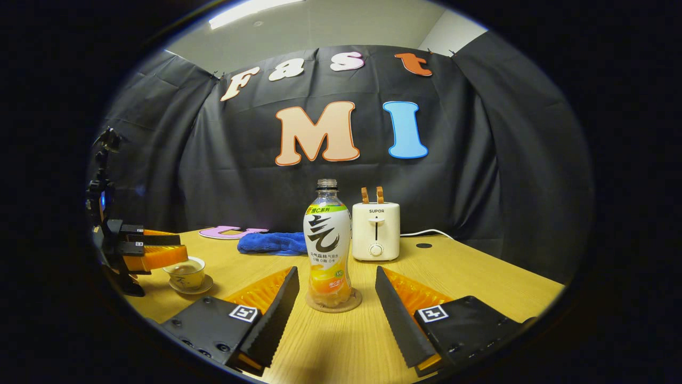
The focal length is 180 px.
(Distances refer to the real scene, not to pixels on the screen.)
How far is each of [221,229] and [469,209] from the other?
1217 mm

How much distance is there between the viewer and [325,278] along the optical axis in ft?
0.68

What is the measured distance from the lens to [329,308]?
0.21 m

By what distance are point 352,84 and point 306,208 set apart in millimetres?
741

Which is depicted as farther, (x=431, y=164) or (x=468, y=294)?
(x=431, y=164)

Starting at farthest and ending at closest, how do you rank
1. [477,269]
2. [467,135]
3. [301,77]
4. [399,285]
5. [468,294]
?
[301,77]
[467,135]
[477,269]
[468,294]
[399,285]

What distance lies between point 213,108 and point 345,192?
1.29 meters

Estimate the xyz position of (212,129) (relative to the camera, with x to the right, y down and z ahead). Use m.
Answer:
(-0.913, -0.538, 0.869)

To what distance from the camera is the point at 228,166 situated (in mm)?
823

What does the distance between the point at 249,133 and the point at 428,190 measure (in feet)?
3.14

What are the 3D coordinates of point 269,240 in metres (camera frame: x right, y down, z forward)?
(-0.213, 0.151, 0.466)

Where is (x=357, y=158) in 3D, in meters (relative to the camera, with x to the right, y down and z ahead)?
(0.070, -0.180, 0.705)

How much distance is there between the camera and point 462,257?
1.230 ft

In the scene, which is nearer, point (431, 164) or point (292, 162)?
point (431, 164)

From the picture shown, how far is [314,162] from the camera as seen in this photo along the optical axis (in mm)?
740

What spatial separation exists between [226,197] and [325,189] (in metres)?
0.88

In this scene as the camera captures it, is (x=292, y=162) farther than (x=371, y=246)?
Yes

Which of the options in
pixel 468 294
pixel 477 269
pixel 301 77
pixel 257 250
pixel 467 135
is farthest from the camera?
pixel 301 77

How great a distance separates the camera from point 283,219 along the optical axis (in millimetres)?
765

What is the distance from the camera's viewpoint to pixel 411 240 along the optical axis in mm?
628

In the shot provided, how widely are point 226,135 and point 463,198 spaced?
4.369 ft

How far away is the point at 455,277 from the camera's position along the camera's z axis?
0.27 meters

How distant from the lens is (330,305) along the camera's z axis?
21.6 centimetres
